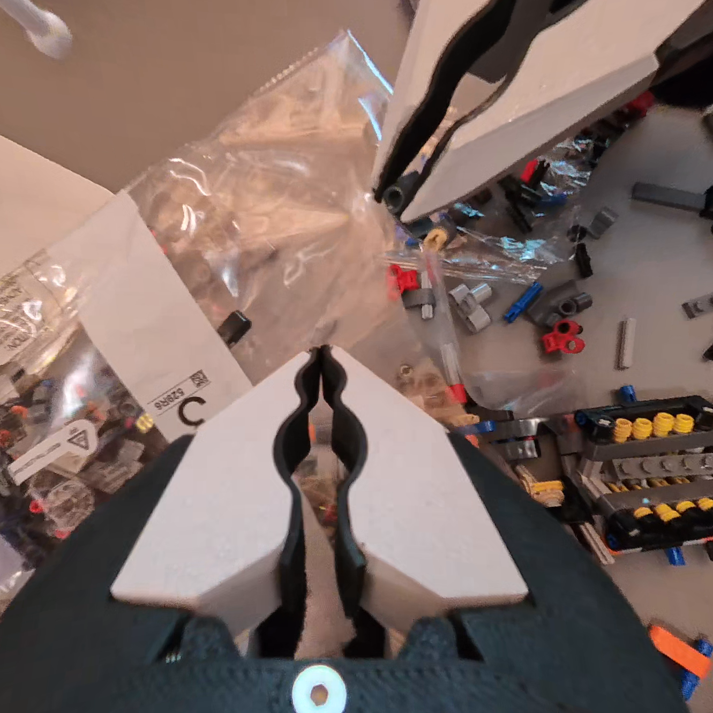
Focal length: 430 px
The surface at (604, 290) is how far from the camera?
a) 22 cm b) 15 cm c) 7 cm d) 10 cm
a
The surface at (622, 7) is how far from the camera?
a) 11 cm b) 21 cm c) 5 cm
a
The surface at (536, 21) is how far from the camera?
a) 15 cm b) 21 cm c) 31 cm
a
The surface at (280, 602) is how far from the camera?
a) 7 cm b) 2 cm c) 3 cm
a
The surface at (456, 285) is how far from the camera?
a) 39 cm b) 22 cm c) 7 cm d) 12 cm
b
